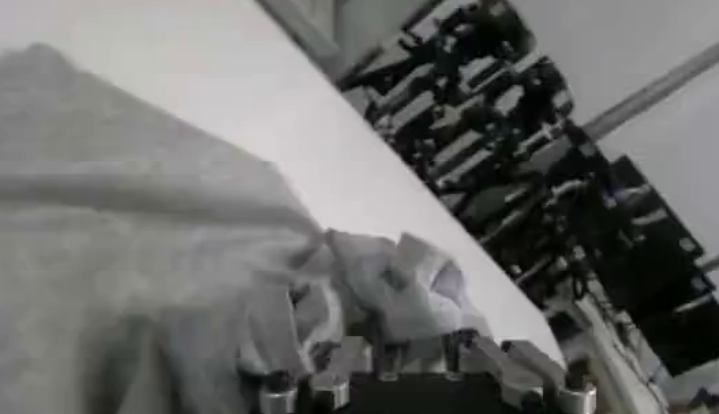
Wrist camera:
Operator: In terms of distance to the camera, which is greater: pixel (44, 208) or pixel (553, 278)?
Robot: pixel (553, 278)
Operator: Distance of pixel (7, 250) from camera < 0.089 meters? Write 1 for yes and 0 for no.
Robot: 0
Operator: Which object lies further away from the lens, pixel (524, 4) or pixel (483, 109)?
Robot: pixel (524, 4)
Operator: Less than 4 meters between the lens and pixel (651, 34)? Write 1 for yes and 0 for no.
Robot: 1
